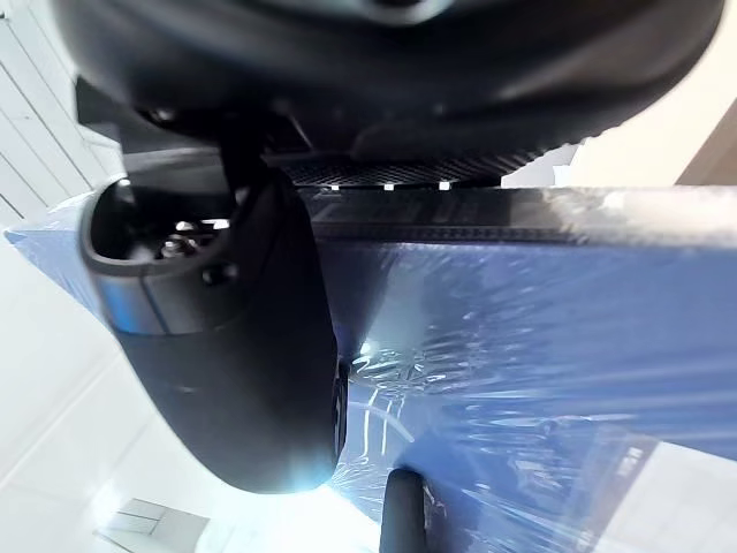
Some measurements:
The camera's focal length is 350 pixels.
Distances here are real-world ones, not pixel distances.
Prompt: Measure how far the spot at <468, 242> and the spot at <286, 475> are from each other. Round it. Spell it out.
Response: Three inches.

Prompt: Measure how far the spot at <635, 475> and the spot at <538, 235> are from each other. Round it. Spell it out.
Response: Three inches.

Prompt: Measure how far the spot at <640, 452> and the spot at <226, 273> are from each other. Round it. Spell it out.
Response: Four inches.

